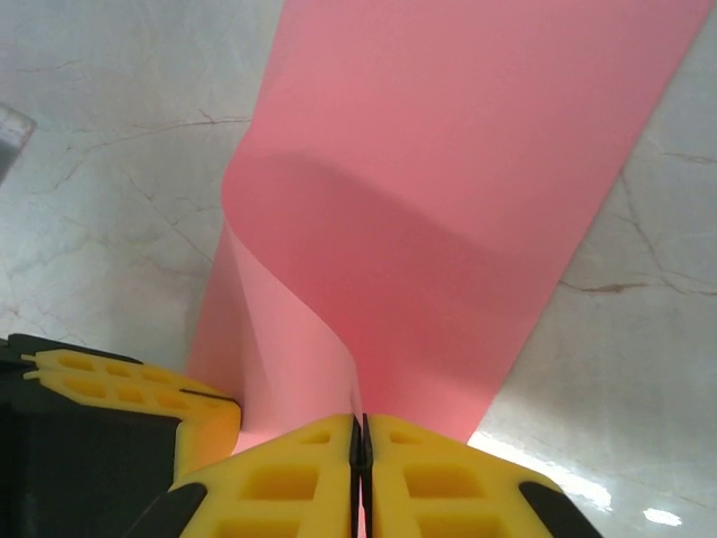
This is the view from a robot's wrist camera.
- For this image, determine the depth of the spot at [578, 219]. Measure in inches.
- The spot at [578, 219] has a depth from the camera of 4.0 in.
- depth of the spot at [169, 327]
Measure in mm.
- The spot at [169, 327] is at a depth of 165 mm.
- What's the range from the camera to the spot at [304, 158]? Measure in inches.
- The camera is separated from the spot at [304, 158] by 5.2 in.
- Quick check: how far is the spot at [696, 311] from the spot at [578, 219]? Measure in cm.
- The spot at [578, 219] lies at a distance from the spot at [696, 311] of about 3.1 cm.
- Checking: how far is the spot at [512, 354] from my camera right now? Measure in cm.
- Relative to the camera, the spot at [512, 354] sits at a depth of 11.2 cm.
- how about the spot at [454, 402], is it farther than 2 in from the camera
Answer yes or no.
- Yes
